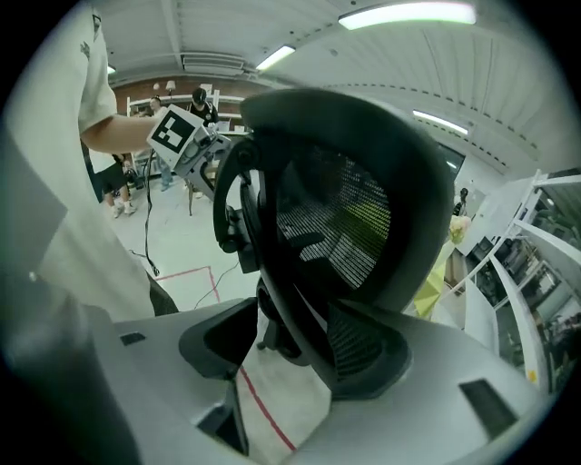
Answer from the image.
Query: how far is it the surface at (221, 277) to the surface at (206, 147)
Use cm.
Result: 119.6
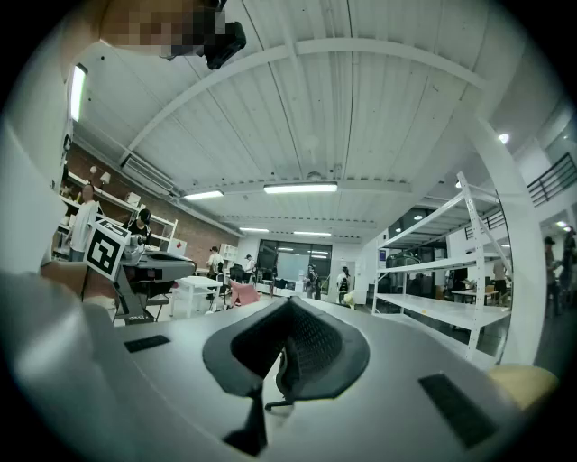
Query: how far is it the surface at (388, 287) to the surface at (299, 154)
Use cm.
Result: 548.8
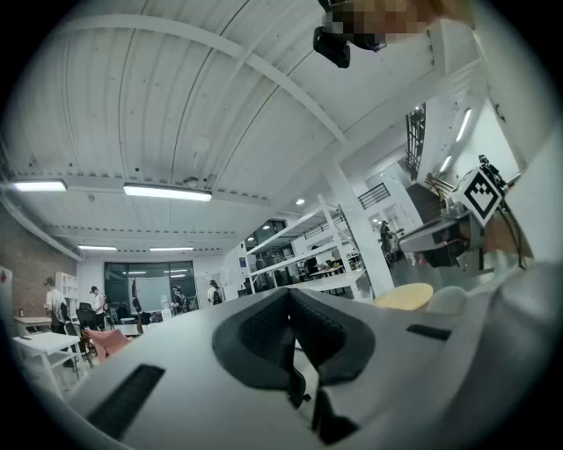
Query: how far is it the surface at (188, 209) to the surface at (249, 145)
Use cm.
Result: 184.1
